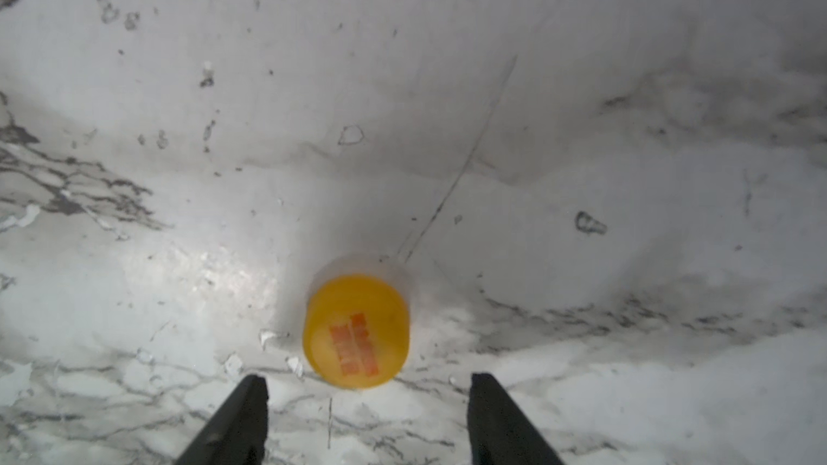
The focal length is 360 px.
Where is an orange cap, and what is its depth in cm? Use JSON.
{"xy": [356, 330], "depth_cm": 9.5}
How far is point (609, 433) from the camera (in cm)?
11.6
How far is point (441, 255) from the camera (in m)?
0.099
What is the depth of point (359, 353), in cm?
9.6
